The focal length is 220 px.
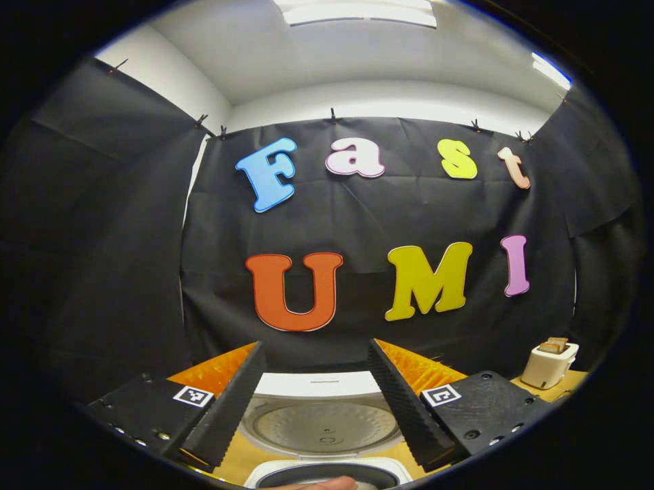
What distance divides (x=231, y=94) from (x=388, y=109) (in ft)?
4.887

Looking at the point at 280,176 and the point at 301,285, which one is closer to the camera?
the point at 301,285

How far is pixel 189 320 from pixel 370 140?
113.7 cm

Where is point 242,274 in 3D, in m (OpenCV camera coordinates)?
(-0.304, 0.120, 0.732)

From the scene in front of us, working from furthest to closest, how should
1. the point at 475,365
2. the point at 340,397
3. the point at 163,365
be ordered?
the point at 475,365 > the point at 163,365 > the point at 340,397

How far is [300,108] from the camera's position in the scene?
4.597ft

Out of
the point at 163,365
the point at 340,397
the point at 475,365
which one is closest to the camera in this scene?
the point at 340,397

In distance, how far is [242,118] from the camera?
1499mm

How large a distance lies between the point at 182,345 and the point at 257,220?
2.069ft

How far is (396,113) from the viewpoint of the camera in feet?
4.045

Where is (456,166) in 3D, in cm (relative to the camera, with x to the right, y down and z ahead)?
(58.8, -40.9, 80.3)

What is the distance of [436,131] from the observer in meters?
0.852

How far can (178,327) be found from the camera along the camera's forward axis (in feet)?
2.008

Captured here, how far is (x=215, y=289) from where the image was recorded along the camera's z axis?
2.318 feet

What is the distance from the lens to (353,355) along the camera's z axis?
66.7 centimetres

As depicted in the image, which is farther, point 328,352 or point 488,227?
point 488,227

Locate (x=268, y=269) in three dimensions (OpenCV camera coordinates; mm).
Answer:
(-206, 96, 735)

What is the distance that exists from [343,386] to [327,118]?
1152 millimetres

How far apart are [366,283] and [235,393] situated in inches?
26.68

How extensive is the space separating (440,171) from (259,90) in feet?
6.121

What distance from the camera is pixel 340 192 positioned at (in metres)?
0.802

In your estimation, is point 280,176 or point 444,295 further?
point 280,176

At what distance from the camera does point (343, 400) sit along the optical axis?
159mm
